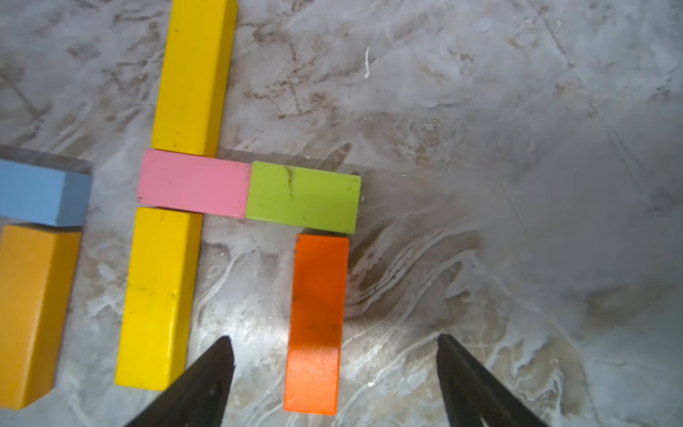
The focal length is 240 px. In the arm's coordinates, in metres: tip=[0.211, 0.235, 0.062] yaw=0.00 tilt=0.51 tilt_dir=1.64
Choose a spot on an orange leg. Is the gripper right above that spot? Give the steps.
Orange leg: pixel (318, 321)
Where the gripper would land: (340, 316)
Error right in the image ≈ -0.012 m
Error up in the image ≈ -0.003 m
Image right, in the arm's axes = (cos(yaw), sin(yaw)) = (cos(0.00), sin(0.00)) = (1.000, 0.000)
Image up, in the arm's axes = (-sin(yaw), cos(yaw)) = (0.000, 1.000)
Move = error right * image right + error up * image up = -0.012 * (1.000, 0.000) + (-0.003) * (0.000, 1.000) = (-0.012, -0.003) m
Goal = tip + move = (0.211, 0.235) + (-0.012, -0.003) = (0.199, 0.232) m
Distance to move = sqrt((-0.012)^2 + (-0.003)^2) = 0.012 m
Lined up (within 0.02 m)? 0.012 < 0.02, so yes
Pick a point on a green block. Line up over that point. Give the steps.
Green block: pixel (302, 198)
Where the gripper would land: (340, 316)
Error right in the image ≈ -0.021 m
Error up in the image ≈ 0.059 m
Image right, in the arm's axes = (cos(yaw), sin(yaw)) = (cos(0.00), sin(0.00)) = (1.000, 0.000)
Image up, in the arm's axes = (-sin(yaw), cos(yaw)) = (0.000, 1.000)
Move = error right * image right + error up * image up = -0.021 * (1.000, 0.000) + 0.059 * (0.000, 1.000) = (-0.021, 0.059) m
Goal = tip + move = (0.211, 0.235) + (-0.021, 0.059) = (0.190, 0.294) m
Distance to move = sqrt((-0.021)^2 + 0.059^2) = 0.063 m
Lined up before the move (within 0.02 m)? 0.063 >= 0.02, so no
